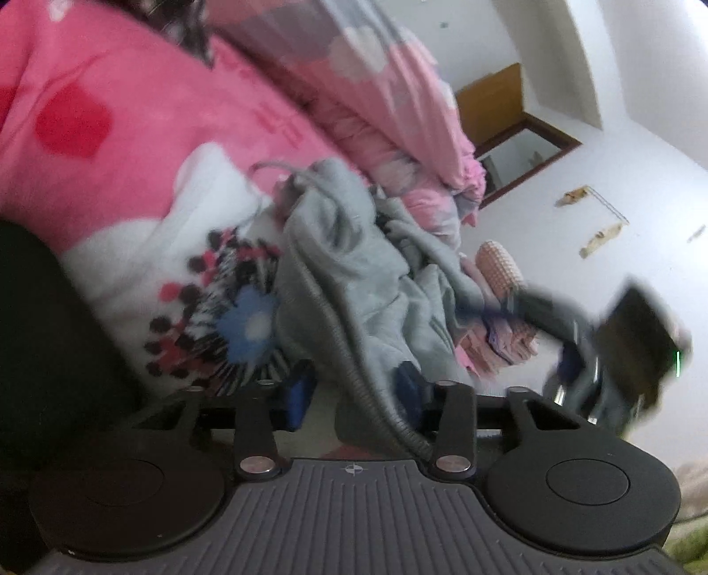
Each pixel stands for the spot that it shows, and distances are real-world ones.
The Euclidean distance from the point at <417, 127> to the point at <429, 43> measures 86 inches.
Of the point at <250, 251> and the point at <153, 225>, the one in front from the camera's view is the point at <153, 225>.
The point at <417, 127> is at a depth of 28 inches.
